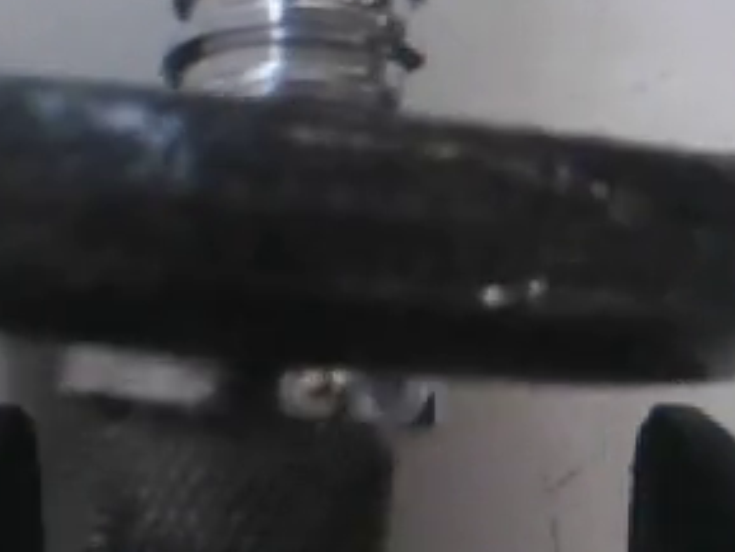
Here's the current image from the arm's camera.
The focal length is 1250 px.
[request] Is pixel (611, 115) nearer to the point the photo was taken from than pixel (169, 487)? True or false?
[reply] False
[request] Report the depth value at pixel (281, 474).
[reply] ~96 mm
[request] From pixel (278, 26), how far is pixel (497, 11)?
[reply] ~71 mm
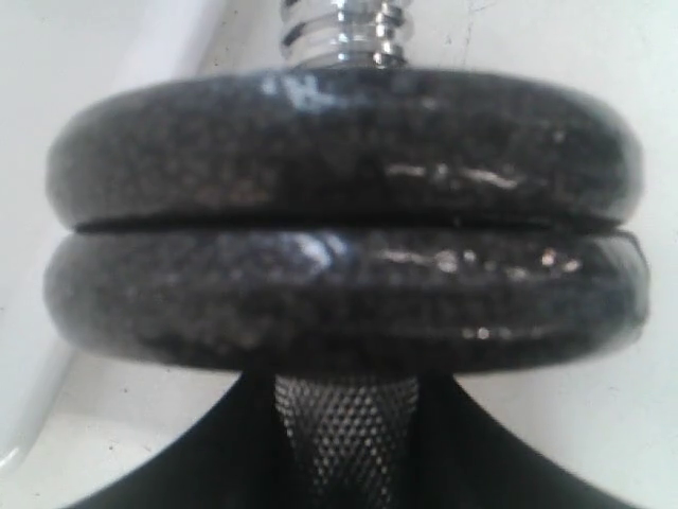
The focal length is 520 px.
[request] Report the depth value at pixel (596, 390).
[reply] ~158 mm
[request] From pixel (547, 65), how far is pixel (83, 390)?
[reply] ~162 mm
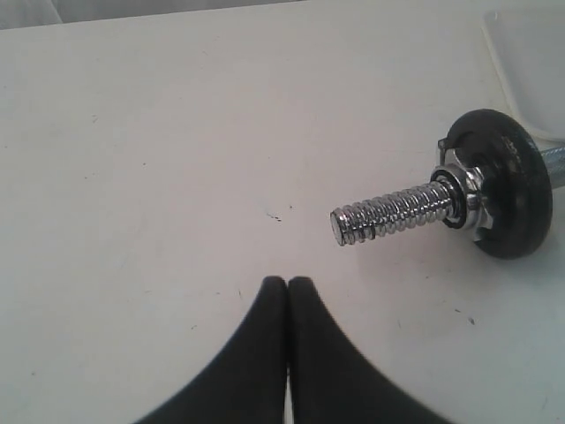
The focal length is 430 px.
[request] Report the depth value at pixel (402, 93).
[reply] ~441 mm
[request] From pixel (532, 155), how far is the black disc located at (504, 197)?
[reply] ~26 mm
